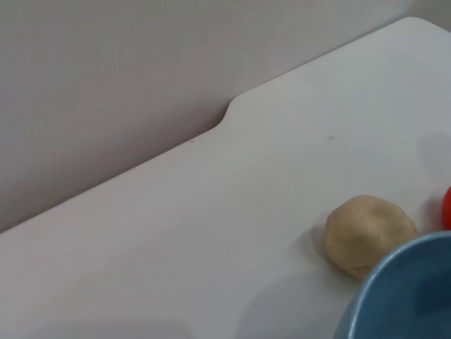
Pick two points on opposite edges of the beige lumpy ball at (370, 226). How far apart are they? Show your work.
Physical span: about 6.1 cm
Edge pixels: (329, 261), (396, 205)
Span in the image = sqrt((396 - 329)^2 + (261 - 205)^2) = 87 px
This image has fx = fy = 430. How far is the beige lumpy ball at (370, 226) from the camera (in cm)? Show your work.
Depth = focal length * physical span / span in the image = 430 * 6.1 / 87 = 30.1 cm
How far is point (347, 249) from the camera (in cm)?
29.7
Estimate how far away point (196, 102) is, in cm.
41.2
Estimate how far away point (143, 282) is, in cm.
29.5
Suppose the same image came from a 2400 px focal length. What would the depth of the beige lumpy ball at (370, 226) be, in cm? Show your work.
Depth = focal length * physical span / span in the image = 2400 * 6.1 / 87 = 168.3 cm
